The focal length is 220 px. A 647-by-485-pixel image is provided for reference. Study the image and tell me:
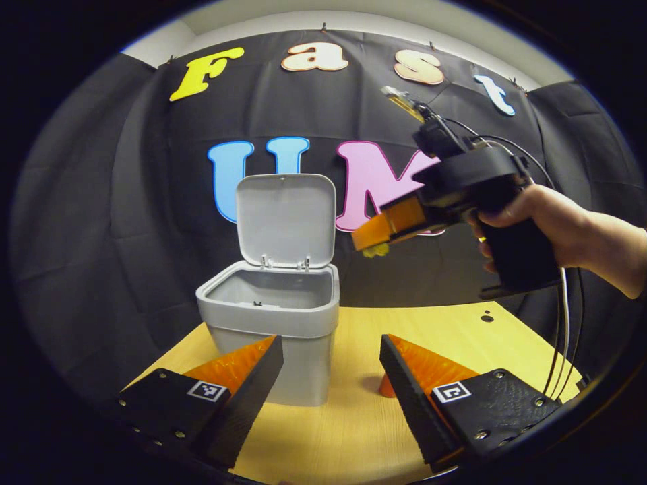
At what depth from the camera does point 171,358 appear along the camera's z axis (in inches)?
15.69

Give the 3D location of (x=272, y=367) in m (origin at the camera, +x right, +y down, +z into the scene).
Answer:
(-0.036, 0.095, 0.120)

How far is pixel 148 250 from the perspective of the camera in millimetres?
665

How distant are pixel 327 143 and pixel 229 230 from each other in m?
0.442

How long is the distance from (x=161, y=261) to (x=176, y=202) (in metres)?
0.296

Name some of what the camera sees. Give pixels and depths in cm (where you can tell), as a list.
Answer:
- yellow-green crumpled paper (377, 250)
- yellow wooden table (438, 323): 60.1 cm
- red pop can (385, 384)
- grey bin (266, 323): 24.6 cm

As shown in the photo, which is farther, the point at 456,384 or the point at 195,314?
the point at 195,314

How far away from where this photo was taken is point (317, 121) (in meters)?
0.566

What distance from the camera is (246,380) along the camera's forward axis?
0.085m

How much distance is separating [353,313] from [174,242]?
2.449 feet

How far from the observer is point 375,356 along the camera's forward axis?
0.485 metres

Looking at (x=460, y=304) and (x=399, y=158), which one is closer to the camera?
(x=399, y=158)

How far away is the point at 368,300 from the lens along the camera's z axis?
2.379 feet

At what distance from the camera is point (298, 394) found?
300 mm

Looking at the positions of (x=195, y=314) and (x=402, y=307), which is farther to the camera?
(x=195, y=314)

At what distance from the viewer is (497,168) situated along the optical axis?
102mm

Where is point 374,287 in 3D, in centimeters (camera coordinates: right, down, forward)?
(17.4, 17.4, 70.9)

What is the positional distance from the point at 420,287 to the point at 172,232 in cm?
95.5
